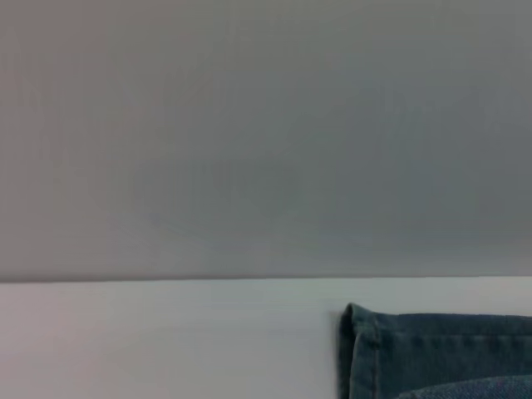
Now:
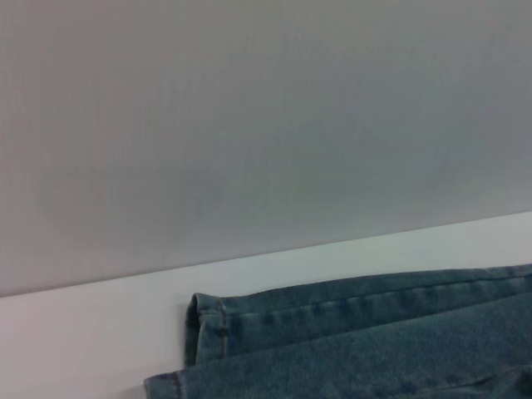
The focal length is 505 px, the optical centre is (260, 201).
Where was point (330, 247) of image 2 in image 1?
[480, 281]
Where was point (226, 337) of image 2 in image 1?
[377, 351]
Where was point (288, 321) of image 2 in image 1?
[438, 346]
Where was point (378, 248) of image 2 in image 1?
[530, 290]
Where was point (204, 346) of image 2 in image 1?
[359, 355]
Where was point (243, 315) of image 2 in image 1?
[393, 333]
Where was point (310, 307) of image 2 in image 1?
[460, 337]
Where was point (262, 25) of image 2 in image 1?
[481, 64]
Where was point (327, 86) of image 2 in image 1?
[525, 125]
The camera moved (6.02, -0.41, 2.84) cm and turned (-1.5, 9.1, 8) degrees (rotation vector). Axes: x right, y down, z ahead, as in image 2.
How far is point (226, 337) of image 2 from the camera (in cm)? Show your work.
Match in image 1: (377, 351)
Lens distortion: small
Without the rotation = (377, 351) rotated by (1.5, -9.1, -8) degrees = (313, 321)
Parallax in x = 313 - 226 = 87 px
Pixels from centre = 313 - 260 = 53 px
Depth = (focal length * move right - pixels from centre * move ahead) / parallax = (505 * 6.02 - 53 * 2.84) / 87 = (3040.1 - 150.52) / 87 = 2889.58 / 87 = 33.2 cm
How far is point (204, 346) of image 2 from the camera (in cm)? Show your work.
Match in image 1: (359, 355)
Lens distortion: small
Without the rotation = (359, 355) rotated by (1.5, -9.1, -8) degrees = (296, 328)
Parallax in x = 296 - 204 = 92 px
Pixels from centre = 296 - 260 = 36 px
Depth = (focal length * move right - pixels from centre * move ahead) / parallax = (505 * 6.02 - 36 * 2.84) / 92 = (3040.1 - 102.24) / 92 = 2937.86 / 92 = 31.9 cm
